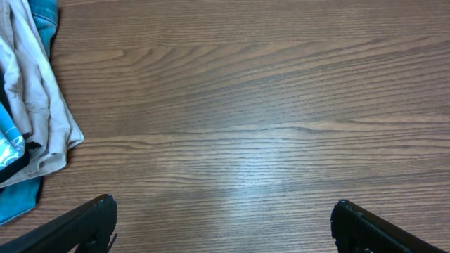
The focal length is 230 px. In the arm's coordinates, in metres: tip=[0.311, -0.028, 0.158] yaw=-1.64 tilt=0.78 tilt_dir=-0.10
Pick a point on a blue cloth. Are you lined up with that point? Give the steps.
Blue cloth: at (19, 194)
Spot straight below the gripper: (219, 204)
Offset right in the image ≈ -0.205 m
Offset up in the image ≈ 0.008 m
Image right, in the arm's axes = (cos(yaw), sin(yaw)) = (cos(-1.64), sin(-1.64)) = (-0.069, -0.998)
Image up, in the arm's axes = (-sin(yaw), cos(yaw)) = (0.998, -0.069)
Move = offset right × image right + offset up × image up = -0.205 × (-0.069, -0.998) + 0.008 × (0.998, -0.069) = (0.022, 0.204) m
Target = tip + move = (0.311, -0.028) + (0.022, 0.204) = (0.333, 0.176) m
Distance to move = √(0.022² + 0.204²) = 0.205 m
Lined up (within 0.02 m)? 0.205 ≥ 0.02, so no
